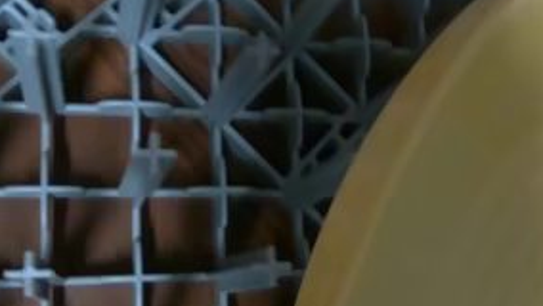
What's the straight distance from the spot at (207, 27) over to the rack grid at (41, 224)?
0.121 m.
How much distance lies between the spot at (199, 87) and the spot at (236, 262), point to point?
0.088 m.
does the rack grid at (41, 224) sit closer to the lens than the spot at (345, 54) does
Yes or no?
Yes.
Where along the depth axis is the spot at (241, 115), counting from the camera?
0.303 m.
